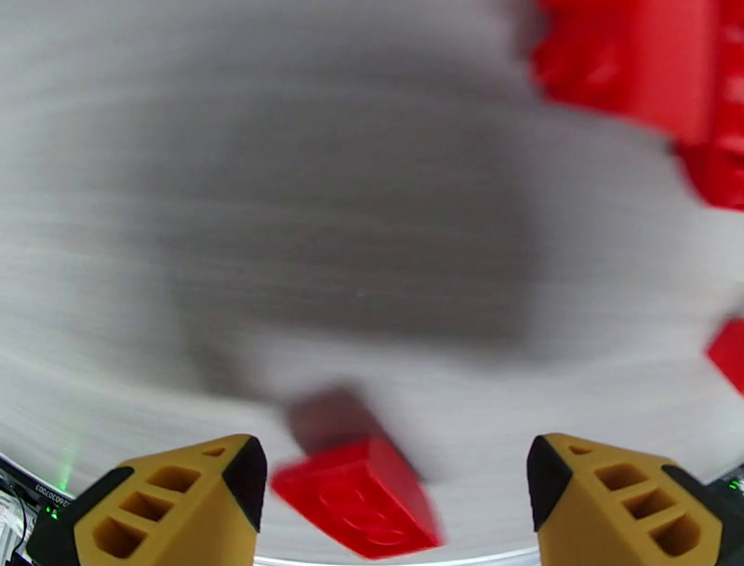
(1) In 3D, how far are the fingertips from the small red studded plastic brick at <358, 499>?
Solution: about 18 mm
